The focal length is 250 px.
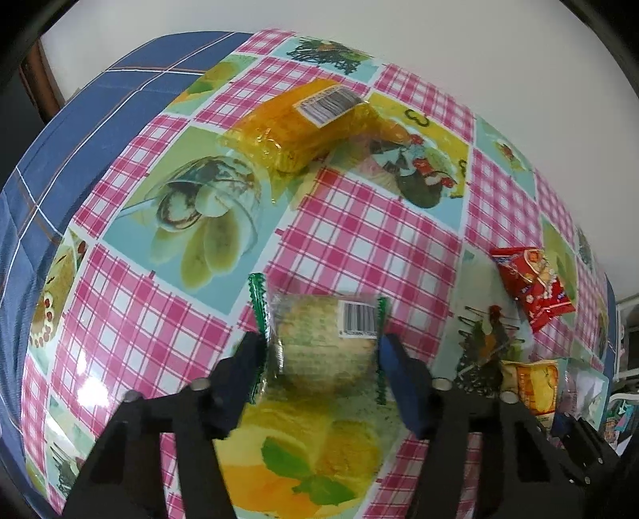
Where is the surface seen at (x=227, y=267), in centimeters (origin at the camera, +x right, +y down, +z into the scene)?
(-5.1, -0.4, 13.3)

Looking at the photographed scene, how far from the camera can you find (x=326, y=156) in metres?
0.163

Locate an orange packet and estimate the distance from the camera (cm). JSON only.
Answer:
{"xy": [304, 124], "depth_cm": 12.1}

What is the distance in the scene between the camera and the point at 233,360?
0.088 meters

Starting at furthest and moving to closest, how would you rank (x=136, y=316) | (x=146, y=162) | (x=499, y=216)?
(x=499, y=216), (x=146, y=162), (x=136, y=316)

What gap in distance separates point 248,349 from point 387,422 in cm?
9.5

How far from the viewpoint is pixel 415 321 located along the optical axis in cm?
14.5

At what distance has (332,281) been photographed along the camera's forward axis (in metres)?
0.143

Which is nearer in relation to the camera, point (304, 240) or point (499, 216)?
point (304, 240)

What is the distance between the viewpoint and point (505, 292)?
0.165 m

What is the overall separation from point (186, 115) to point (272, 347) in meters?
0.200

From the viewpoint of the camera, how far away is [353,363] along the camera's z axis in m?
0.112

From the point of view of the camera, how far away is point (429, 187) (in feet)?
0.565

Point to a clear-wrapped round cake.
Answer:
(324, 339)

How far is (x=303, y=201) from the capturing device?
0.501 feet

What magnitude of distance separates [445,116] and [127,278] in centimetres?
31.6

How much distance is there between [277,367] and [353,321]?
4.2cm

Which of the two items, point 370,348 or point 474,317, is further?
point 474,317

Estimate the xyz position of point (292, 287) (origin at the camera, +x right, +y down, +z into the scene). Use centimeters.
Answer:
(-1.4, 0.7, 13.7)
